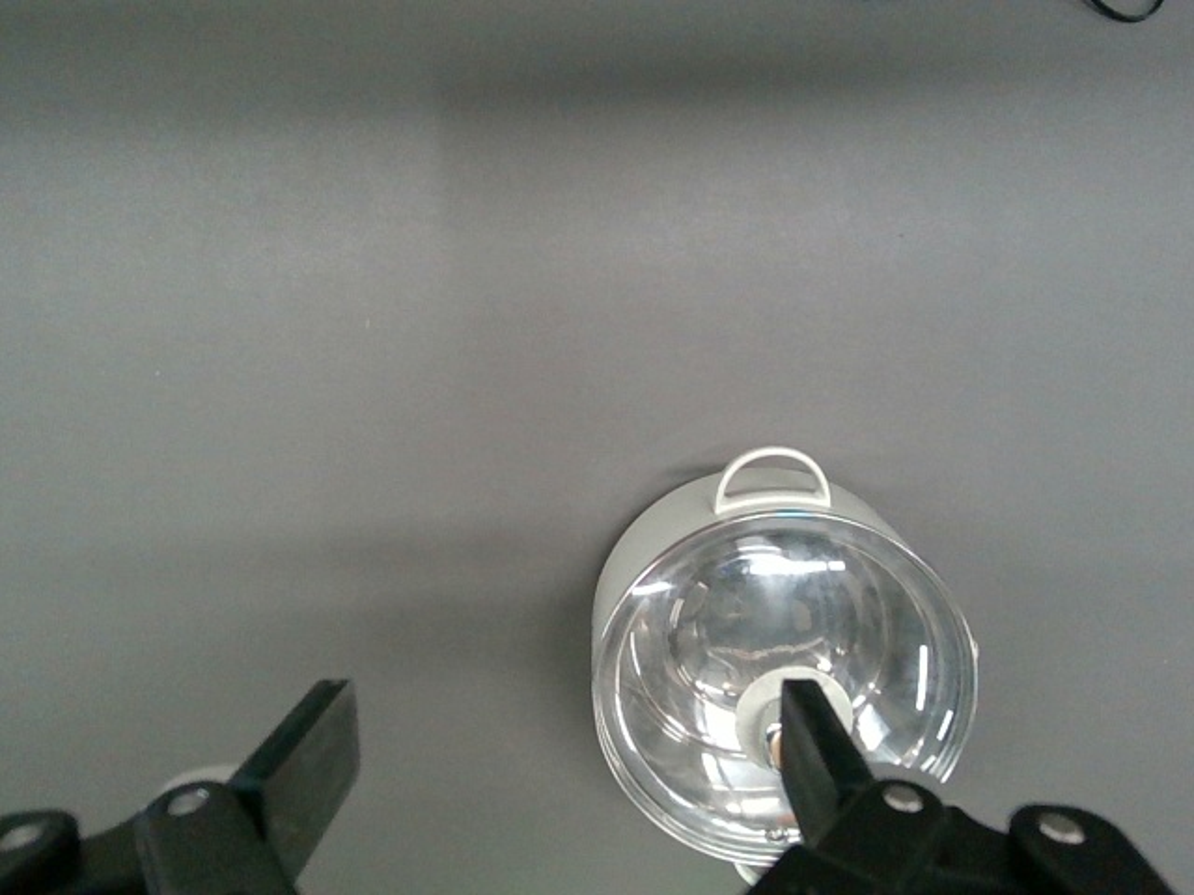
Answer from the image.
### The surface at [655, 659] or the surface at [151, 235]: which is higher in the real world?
the surface at [655, 659]

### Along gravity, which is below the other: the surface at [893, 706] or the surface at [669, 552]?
the surface at [893, 706]

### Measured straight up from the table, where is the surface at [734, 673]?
3.2 cm

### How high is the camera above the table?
55.1 cm

